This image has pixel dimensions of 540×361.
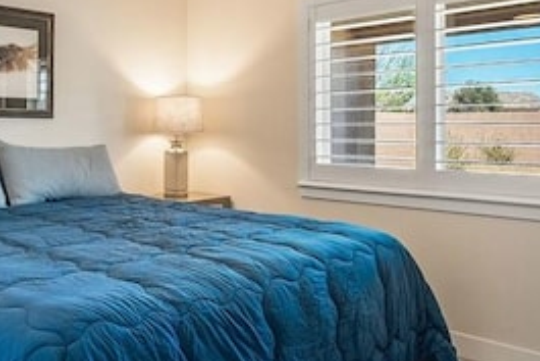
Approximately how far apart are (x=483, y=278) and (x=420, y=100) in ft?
3.28

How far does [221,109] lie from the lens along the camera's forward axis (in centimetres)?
448

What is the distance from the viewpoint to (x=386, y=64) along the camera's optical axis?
3.74m

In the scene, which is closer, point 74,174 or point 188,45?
point 74,174

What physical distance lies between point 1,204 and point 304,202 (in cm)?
201

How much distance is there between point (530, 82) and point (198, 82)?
225 cm

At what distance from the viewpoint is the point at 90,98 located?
3927 mm

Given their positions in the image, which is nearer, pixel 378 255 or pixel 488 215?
pixel 378 255

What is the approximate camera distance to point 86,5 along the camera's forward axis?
3829mm

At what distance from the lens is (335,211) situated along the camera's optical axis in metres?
4.00

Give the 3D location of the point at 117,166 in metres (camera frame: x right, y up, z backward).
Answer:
(-1.12, 0.10, -4.18)

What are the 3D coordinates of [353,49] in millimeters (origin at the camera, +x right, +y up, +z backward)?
(486, 830, -3862)

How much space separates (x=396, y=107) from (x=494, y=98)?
52 cm

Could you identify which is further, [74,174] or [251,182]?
[251,182]

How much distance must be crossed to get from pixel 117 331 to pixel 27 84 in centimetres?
255

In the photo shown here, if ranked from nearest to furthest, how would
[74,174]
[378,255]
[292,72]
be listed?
[378,255] < [74,174] < [292,72]

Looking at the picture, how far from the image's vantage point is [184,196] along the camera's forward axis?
168 inches

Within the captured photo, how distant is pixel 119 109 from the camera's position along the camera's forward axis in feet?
13.6

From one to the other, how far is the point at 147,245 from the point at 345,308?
2.36 ft

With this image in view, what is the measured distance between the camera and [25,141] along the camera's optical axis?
3507 millimetres

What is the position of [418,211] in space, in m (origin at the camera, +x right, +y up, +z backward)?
(0.79, -0.16, -3.71)

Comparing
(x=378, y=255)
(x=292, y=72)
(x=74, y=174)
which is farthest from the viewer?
(x=292, y=72)

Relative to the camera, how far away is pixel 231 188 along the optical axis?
14.7 feet
